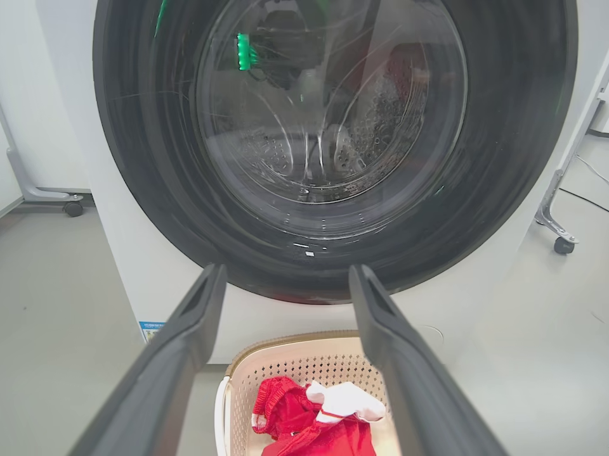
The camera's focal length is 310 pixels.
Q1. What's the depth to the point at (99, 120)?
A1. Around 32.2 centimeters.

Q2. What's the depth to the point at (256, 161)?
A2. Around 39.4 centimeters.

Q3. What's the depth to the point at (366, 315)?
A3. Around 7.9 centimeters.

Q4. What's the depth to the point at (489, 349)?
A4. Around 64.5 centimeters.

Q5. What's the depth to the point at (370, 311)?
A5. Around 7.7 centimeters.

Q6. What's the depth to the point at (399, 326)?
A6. Around 7.3 centimeters.

